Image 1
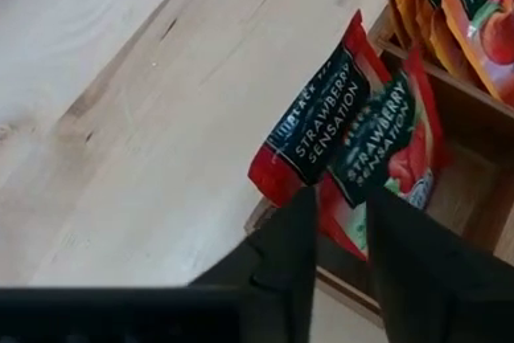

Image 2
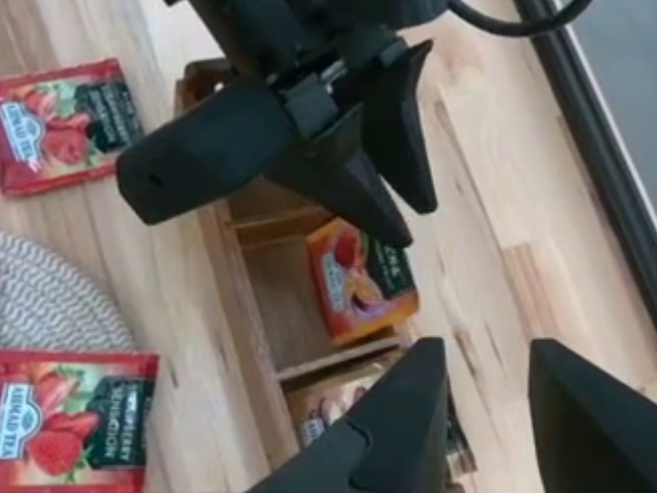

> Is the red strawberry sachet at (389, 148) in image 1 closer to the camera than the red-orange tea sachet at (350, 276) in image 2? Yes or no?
yes
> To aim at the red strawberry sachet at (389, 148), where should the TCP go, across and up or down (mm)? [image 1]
right: 16 mm, then up: 4 mm
